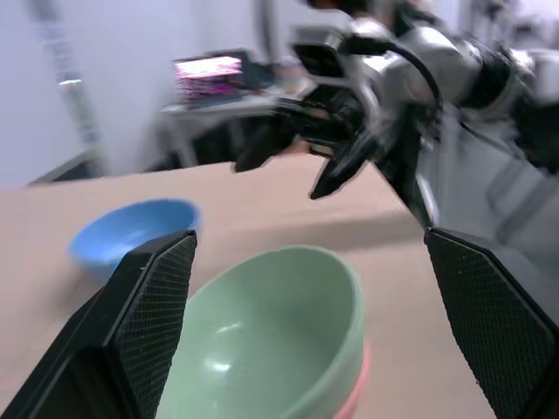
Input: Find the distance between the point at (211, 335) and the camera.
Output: 25.1 centimetres
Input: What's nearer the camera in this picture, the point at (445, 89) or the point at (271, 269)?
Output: the point at (271, 269)
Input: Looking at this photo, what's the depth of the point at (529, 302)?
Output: 6.1 centimetres
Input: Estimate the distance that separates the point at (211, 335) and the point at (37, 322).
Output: 21.0 centimetres
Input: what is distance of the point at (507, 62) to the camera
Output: 32.4 centimetres
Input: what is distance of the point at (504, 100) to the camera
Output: 33.7 centimetres
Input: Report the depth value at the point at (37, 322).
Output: 33.7 centimetres
